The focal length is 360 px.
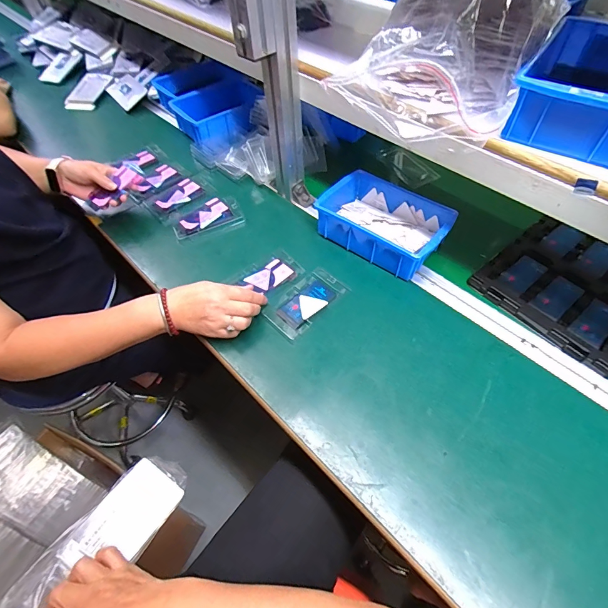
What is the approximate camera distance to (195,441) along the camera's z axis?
4.050ft

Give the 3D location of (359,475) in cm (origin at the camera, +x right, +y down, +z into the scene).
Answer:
(6.4, 19.7, 41.6)

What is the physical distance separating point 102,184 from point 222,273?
26.9 centimetres

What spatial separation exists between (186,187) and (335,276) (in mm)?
363

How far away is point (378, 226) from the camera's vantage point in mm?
606

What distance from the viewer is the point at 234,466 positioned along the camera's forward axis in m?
1.296

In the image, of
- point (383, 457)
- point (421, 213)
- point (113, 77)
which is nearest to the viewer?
point (383, 457)

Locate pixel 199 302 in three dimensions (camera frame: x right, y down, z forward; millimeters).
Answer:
(-143, -2, 495)

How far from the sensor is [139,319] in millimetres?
488

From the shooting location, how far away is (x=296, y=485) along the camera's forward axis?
1.581ft

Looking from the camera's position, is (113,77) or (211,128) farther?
(113,77)

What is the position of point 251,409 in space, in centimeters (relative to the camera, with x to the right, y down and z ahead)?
(-18.3, 37.0, 126.9)

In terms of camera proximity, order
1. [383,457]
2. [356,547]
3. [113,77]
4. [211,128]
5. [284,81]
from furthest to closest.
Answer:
[113,77] > [356,547] > [211,128] > [284,81] > [383,457]

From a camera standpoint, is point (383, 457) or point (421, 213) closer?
point (383, 457)

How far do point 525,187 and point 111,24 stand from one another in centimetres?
125.5

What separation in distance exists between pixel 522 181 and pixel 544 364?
25.1cm

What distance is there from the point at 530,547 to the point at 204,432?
3.465 ft

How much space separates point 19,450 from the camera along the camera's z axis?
2.351 feet

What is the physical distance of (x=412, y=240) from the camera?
592 mm

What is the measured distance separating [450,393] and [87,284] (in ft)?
2.155

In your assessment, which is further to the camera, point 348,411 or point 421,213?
point 421,213

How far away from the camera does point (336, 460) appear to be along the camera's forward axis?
0.426 m

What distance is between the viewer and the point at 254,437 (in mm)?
1294
